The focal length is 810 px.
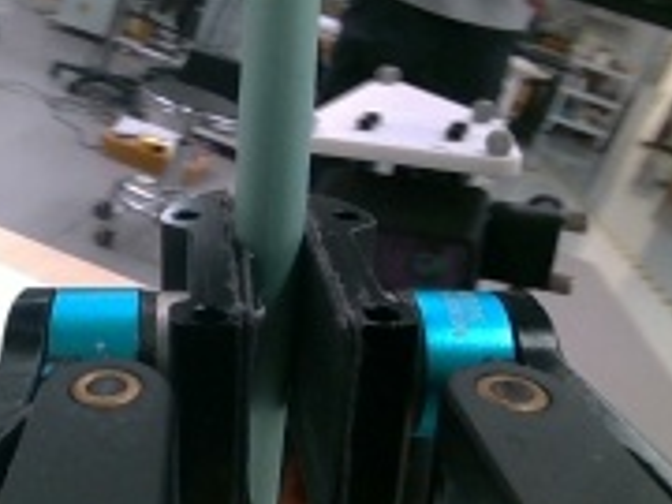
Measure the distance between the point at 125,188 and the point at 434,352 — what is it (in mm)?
2394

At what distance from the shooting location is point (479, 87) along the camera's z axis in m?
1.592

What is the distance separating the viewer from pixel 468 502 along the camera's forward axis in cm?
7.1

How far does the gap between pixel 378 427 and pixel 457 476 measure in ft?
0.040

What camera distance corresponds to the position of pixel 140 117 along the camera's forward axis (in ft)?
10.748

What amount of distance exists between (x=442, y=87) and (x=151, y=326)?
152.9cm

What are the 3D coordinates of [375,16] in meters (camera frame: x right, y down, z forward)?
(0.067, -0.442, 1.547)

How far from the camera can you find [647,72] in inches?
201.22

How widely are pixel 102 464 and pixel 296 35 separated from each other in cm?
5.3

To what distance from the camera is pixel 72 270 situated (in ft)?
1.971

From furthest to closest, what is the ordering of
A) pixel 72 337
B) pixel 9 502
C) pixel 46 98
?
pixel 46 98
pixel 72 337
pixel 9 502

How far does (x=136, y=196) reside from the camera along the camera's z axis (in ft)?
7.743

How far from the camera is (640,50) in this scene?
5051 millimetres

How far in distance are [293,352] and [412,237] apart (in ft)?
0.336

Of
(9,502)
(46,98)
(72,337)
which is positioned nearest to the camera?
(9,502)

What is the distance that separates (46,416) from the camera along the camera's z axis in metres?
0.064

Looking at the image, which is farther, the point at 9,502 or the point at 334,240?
the point at 334,240

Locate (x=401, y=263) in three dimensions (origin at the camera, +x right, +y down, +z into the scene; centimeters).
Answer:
(1.5, 0.3, 20.3)

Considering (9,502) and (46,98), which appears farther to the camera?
(46,98)

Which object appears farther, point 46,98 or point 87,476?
point 46,98

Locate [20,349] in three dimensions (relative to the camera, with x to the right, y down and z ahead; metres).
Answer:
(-0.032, 0.010, 0.079)

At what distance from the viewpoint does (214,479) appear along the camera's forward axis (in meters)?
0.083

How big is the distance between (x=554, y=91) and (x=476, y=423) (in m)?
5.184
